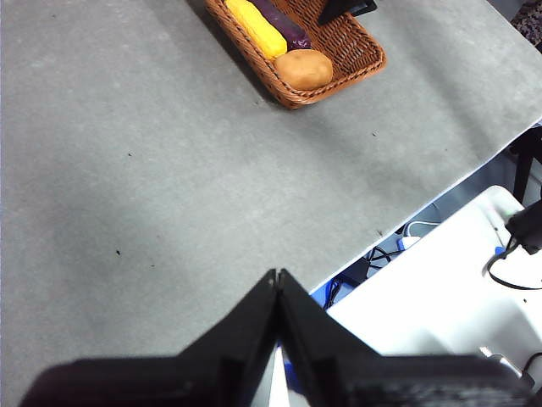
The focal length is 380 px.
**the depth at the surface at column 13, row 114 in inches? Digits only.**
17.2

**What's nearer the camera in this picture, the surface at column 214, row 53 or the surface at column 190, row 327?**
surface at column 190, row 327

**When you look at this photo, can you tell me which of the two, the surface at column 121, row 92 or the surface at column 334, row 41, is positioned farther away from the camera that took it?**
surface at column 334, row 41

**Using depth, how far is the surface at column 159, row 298 from the surface at column 334, row 41 in inches? Digits only.**
17.8

**Which sits further from the lens, the surface at column 35, row 52 or the surface at column 159, row 298?**
surface at column 35, row 52

